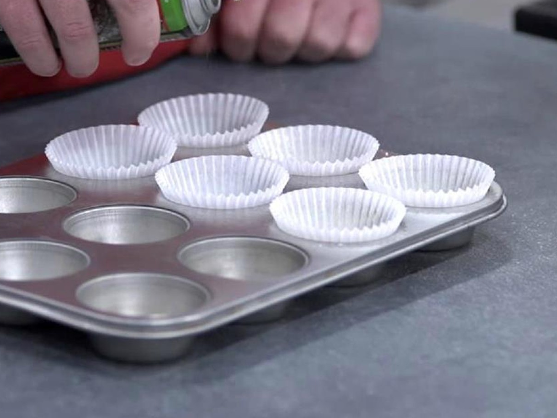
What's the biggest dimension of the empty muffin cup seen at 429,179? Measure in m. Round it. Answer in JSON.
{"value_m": 0.07}

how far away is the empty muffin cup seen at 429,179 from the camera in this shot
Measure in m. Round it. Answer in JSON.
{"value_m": 1.07}

